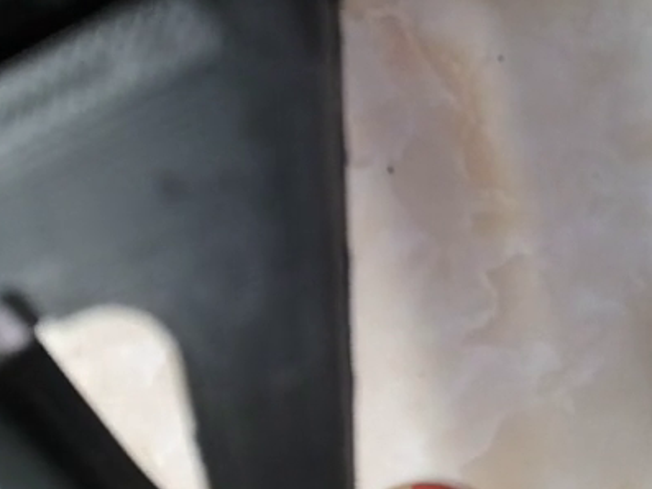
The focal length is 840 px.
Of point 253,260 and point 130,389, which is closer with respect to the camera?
point 253,260

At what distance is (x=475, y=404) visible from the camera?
7.67 inches

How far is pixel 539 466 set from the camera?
0.639 ft

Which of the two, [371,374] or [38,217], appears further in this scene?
[371,374]

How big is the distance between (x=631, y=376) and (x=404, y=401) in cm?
5.5

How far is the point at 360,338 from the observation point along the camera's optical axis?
0.195 metres

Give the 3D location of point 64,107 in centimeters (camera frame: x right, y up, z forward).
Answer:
(-1.2, 0.6, 3.8)

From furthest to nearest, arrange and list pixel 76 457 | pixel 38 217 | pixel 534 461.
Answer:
pixel 534 461 → pixel 76 457 → pixel 38 217

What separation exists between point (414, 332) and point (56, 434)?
0.117 metres

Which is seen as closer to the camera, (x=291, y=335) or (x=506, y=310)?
(x=291, y=335)

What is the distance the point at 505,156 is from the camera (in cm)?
19.5

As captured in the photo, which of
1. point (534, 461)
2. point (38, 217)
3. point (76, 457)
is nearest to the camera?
point (38, 217)

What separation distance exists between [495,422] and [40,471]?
0.130 meters

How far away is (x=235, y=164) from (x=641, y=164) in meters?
0.175

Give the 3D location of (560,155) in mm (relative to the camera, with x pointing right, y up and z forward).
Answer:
(56, 21, 195)

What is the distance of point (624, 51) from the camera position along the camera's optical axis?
0.196 meters

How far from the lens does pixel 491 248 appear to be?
19.5 cm

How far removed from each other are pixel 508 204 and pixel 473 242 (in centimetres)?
1.2

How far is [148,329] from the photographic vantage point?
0.641 feet

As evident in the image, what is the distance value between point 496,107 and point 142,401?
10.9cm

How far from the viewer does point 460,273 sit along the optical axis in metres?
0.195

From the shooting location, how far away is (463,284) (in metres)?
0.195

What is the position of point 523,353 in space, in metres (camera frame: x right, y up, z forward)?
(0.047, -0.026, 0.195)
